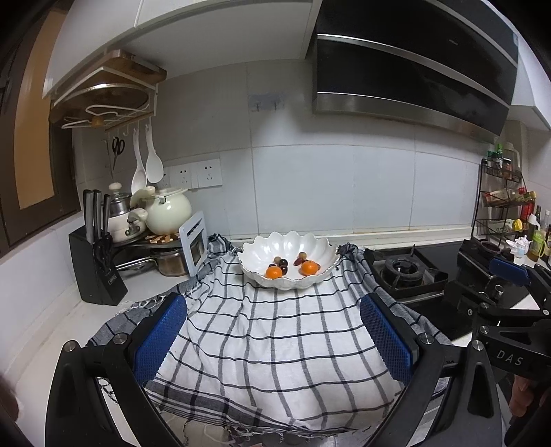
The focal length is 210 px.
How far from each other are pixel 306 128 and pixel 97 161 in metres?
0.765

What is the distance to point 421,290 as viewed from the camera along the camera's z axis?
0.401 metres

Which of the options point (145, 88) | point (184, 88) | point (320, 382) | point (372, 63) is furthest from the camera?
point (184, 88)

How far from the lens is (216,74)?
1.754 feet

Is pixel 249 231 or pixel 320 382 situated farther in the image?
pixel 249 231

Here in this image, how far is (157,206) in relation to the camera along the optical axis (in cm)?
54.7

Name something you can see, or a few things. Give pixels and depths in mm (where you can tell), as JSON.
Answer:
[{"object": "knife block", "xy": [96, 272], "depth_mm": 412}, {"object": "cream kettle", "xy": [169, 213], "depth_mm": 563}, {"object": "range hood", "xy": [413, 76]}, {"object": "checked cloth", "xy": [269, 337], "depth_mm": 386}, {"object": "white scalloped bowl", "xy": [289, 241], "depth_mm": 711}]

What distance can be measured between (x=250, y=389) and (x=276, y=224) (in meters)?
0.545

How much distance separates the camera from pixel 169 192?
557 mm

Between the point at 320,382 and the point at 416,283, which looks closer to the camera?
the point at 320,382

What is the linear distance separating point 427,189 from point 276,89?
0.671 metres

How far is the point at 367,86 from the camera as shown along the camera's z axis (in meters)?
0.434

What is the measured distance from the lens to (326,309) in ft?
1.486

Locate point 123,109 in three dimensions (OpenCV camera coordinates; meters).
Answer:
(-0.414, -0.344, 0.399)

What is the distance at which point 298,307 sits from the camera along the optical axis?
0.466 metres

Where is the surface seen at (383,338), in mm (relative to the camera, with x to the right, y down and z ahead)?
(52, 49, 81)

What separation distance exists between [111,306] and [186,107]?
67.6cm

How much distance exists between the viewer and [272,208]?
71.3cm
